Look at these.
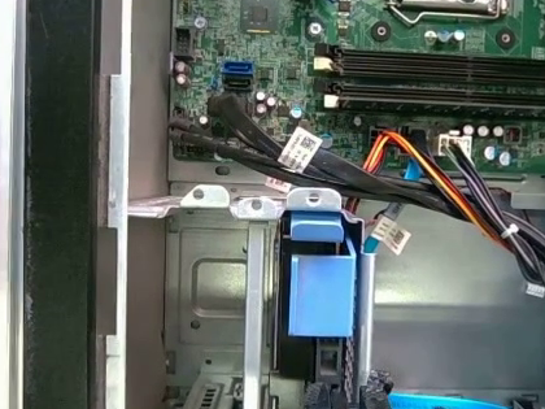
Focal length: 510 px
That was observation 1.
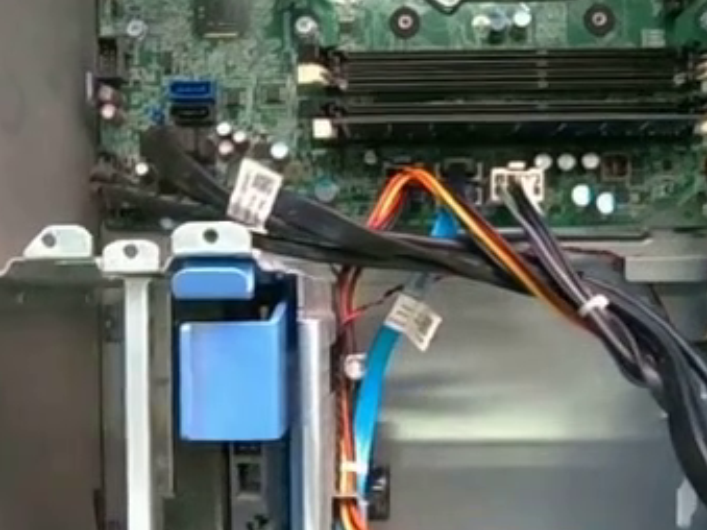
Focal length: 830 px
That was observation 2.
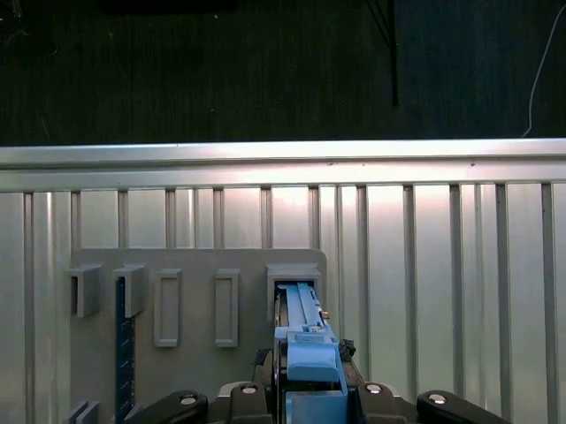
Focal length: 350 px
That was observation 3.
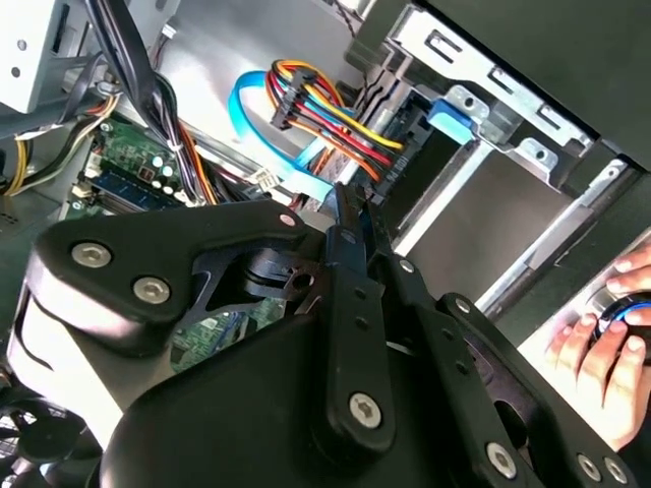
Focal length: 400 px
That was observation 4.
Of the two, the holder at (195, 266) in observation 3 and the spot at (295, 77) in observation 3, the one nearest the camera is the holder at (195, 266) in observation 3.
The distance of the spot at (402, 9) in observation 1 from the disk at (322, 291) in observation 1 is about 20.3 cm.
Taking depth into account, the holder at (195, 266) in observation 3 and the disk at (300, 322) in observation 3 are 14.1 cm apart.
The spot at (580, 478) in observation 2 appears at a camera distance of 33.2 cm.
